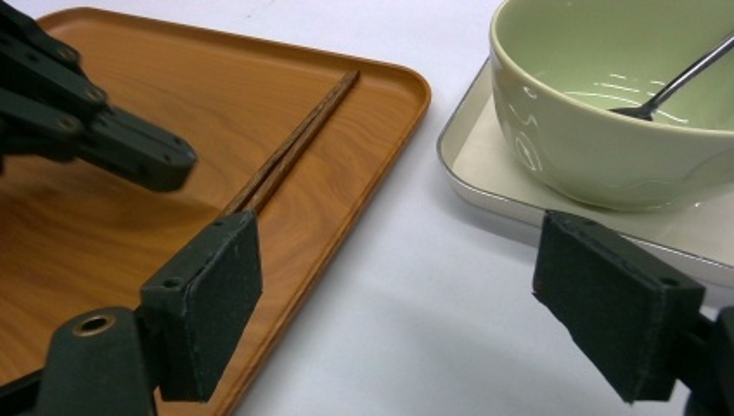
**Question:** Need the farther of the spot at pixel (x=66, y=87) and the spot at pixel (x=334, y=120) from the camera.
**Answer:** That's the spot at pixel (x=334, y=120).

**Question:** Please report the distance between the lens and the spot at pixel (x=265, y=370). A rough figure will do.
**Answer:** Roughly 138mm.

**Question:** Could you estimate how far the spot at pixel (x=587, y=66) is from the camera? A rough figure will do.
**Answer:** 193mm or so.

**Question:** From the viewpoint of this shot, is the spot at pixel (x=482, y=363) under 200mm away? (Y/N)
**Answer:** Y

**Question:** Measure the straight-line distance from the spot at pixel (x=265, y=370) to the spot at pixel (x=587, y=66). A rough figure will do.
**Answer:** Best guess: 208mm.

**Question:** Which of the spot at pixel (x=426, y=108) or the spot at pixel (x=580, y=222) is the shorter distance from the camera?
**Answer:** The spot at pixel (x=580, y=222) sits closer.

